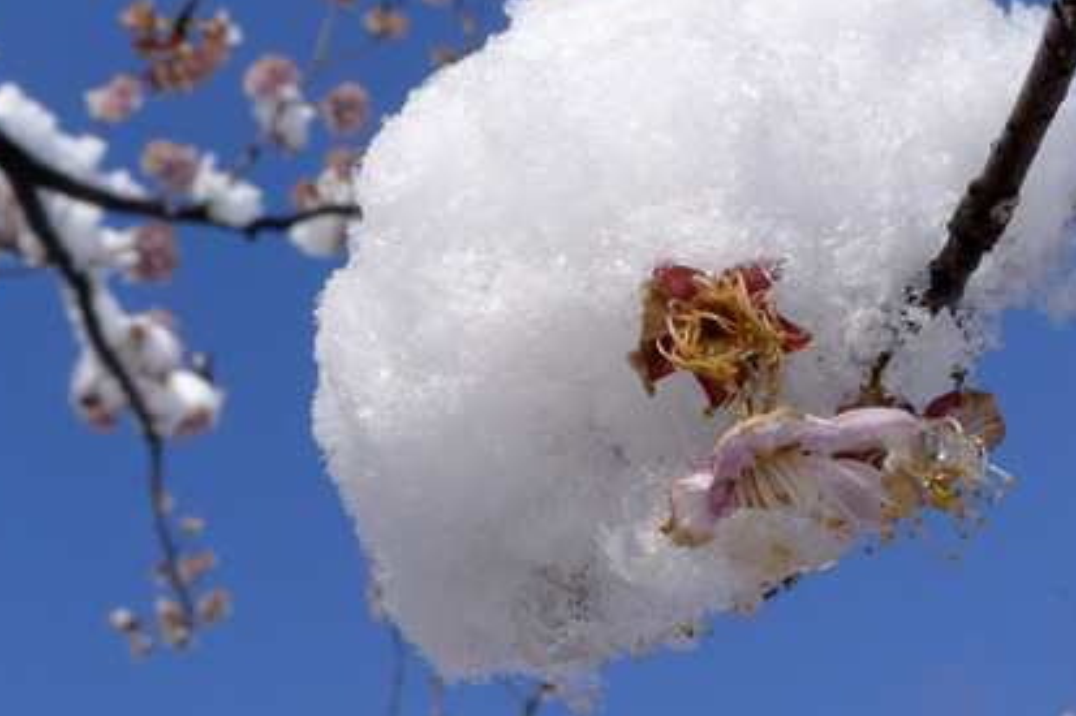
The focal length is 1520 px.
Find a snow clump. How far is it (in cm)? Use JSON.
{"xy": [626, 191], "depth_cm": 16.4}
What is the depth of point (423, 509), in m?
0.169
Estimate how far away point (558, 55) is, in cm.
17.5
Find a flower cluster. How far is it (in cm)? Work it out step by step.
Pixel: (801, 454)
Edges: (642, 334), (965, 537)
Size in the image = √((965 - 642)² + (537 - 334)²) = 381 px
True size ≈ 4.0 cm
Distance = focal length · true size / size in the image = 1520 · 4.0 / 381 = 16.0 cm
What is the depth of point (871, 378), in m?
0.165
